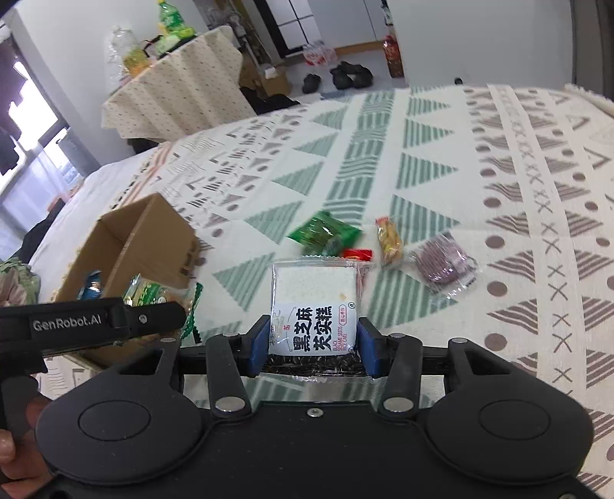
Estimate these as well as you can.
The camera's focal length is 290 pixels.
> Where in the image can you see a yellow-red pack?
(388, 239)
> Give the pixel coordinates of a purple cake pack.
(441, 263)
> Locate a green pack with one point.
(326, 232)
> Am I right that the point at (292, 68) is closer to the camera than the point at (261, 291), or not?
no
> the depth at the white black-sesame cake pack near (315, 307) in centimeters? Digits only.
12
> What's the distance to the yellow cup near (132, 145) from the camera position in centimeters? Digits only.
not in view
